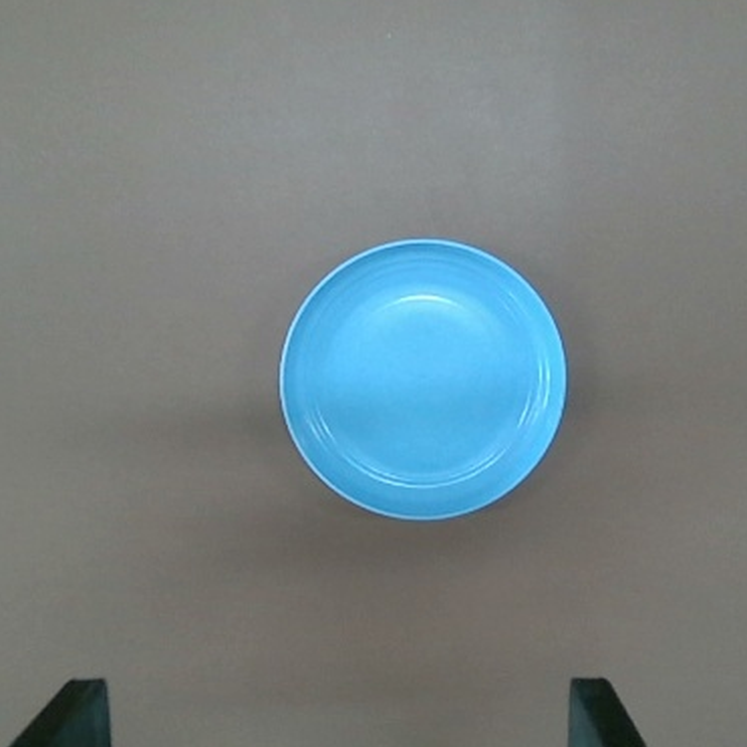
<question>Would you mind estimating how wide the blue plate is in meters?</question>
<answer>About 0.198m.</answer>
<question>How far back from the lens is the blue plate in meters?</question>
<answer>About 0.557m.</answer>
